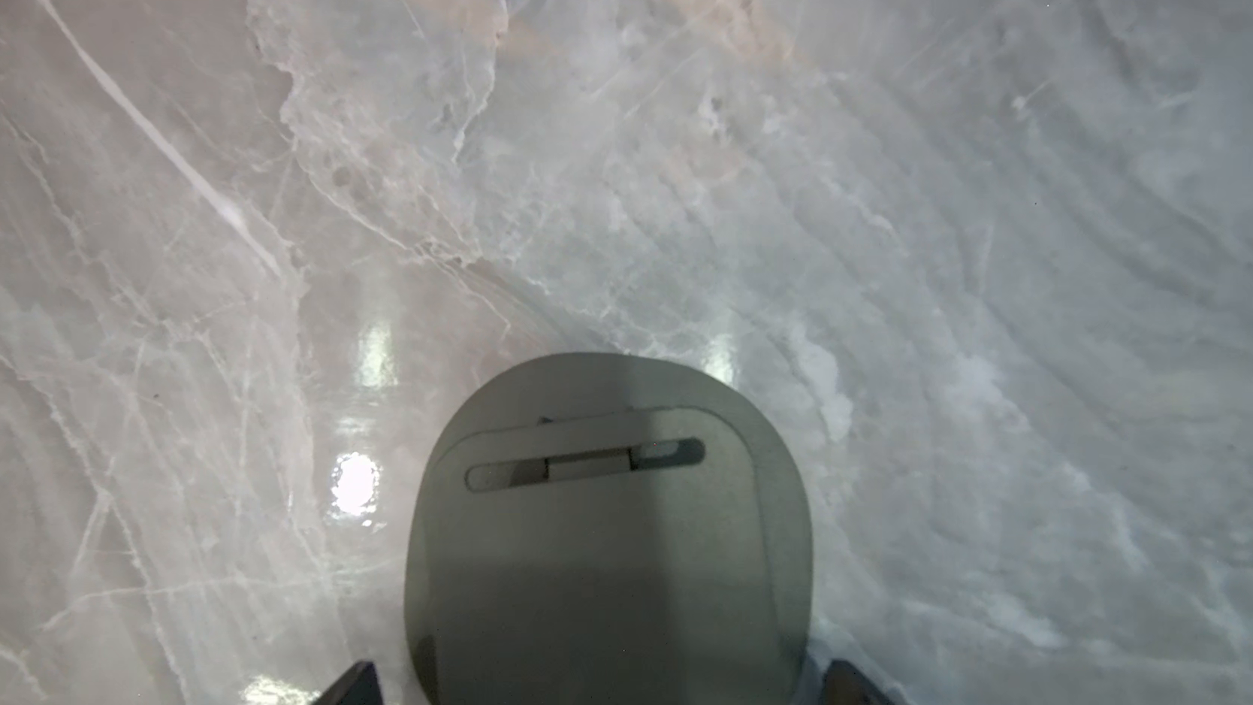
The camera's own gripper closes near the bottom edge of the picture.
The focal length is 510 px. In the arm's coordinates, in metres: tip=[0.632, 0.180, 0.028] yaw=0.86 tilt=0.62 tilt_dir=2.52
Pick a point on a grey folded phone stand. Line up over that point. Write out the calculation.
Grey folded phone stand: pixel (599, 545)
Where the gripper would land: (605, 688)
Error right in the picture ≈ -0.001 m
Error up in the picture ≈ 0.026 m
Picture right, in the arm's axes = (cos(yaw), sin(yaw)) = (cos(0.86), sin(0.86)) = (0.652, 0.758)
Picture up, in the arm's axes = (-sin(yaw), cos(yaw)) = (-0.758, 0.652)
Move = error right × picture right + error up × picture up = -0.001 × (0.652, 0.758) + 0.026 × (-0.758, 0.652) = (-0.020, 0.016) m
Target = tip + move = (0.632, 0.180) + (-0.020, 0.016) = (0.612, 0.196) m
Length of the move = √((-0.020)² + 0.016²) = 0.026 m
Lined up before moving (within 0.02 m)? 0.026 ≥ 0.02, so no
